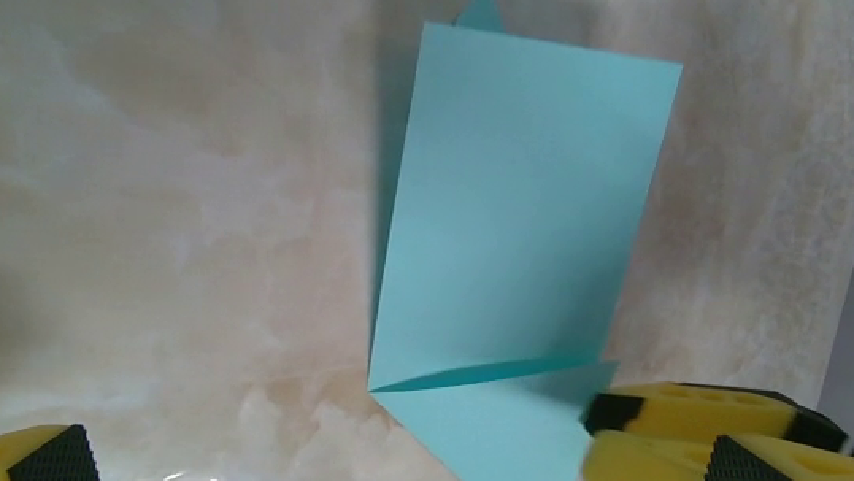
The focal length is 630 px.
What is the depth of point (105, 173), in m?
0.11
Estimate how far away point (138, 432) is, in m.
0.12
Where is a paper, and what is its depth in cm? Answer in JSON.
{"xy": [534, 137], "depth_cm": 17.0}
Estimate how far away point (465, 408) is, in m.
0.19
